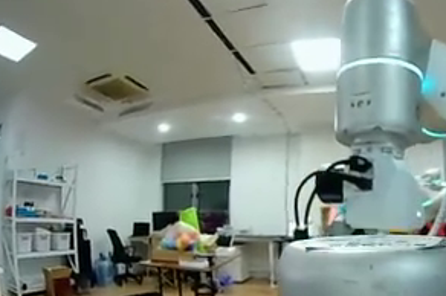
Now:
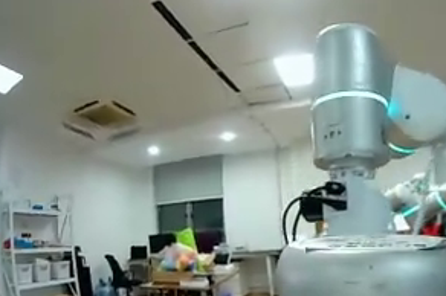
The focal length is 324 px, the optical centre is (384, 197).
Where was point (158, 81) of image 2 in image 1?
[172, 57]
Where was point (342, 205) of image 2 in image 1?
[367, 184]
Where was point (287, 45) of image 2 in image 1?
[306, 28]
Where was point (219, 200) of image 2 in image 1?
[225, 182]
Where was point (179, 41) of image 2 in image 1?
[196, 18]
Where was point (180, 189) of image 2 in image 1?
[188, 169]
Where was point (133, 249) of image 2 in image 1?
[136, 225]
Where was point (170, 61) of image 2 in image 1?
[186, 38]
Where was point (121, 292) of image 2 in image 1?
[120, 267]
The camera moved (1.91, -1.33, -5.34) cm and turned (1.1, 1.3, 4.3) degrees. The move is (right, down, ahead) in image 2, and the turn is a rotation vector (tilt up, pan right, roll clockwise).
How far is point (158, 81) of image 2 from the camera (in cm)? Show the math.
Match in image 1: (172, 57)
Lens distortion: too large to triangulate
Depth by eye ≈ 250.4 cm
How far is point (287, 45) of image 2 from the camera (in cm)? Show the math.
Match in image 1: (306, 28)
Lens distortion: too large to triangulate
Depth by eye ≈ 254.1 cm
